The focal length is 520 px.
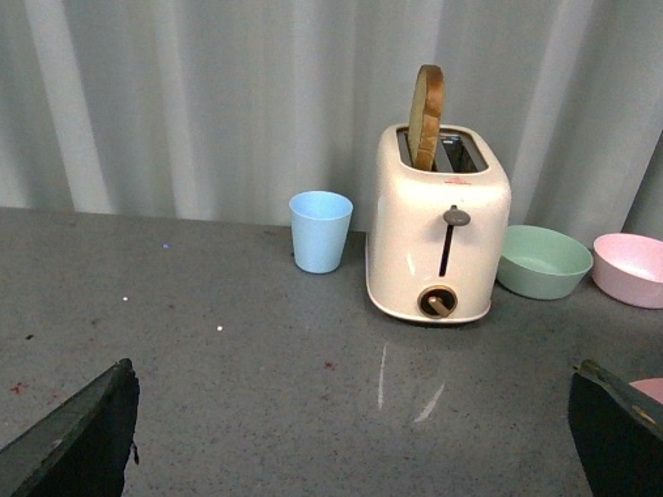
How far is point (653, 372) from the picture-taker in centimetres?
53.2

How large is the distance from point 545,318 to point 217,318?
0.370m

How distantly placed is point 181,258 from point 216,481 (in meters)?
0.349

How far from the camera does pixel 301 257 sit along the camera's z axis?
65.2 centimetres

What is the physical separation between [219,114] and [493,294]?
428 millimetres

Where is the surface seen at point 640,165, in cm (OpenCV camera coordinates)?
(38.8, -10.4, 67.7)

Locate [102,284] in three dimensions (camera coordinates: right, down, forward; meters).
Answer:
(-0.274, 0.043, 0.609)

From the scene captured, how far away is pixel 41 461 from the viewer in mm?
67

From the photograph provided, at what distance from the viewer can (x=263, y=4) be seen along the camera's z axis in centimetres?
63.5

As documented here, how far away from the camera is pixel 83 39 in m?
0.648

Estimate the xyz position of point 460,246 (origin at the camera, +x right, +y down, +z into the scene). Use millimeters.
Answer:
(125, -2, 513)

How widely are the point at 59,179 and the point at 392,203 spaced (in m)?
0.542

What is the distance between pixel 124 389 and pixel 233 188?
2.272ft

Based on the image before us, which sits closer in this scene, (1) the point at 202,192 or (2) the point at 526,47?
(2) the point at 526,47

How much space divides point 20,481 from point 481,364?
506 millimetres

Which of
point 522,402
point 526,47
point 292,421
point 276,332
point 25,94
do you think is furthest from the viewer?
point 25,94

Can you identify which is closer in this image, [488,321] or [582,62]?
[488,321]

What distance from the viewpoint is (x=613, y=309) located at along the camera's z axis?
0.626 meters

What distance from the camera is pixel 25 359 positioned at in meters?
0.492

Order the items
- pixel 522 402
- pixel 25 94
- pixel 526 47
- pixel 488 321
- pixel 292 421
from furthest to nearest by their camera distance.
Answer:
pixel 25 94 → pixel 526 47 → pixel 488 321 → pixel 522 402 → pixel 292 421

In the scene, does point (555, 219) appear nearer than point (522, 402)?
No

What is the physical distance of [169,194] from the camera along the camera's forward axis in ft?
2.558

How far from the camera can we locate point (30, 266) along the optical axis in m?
0.639
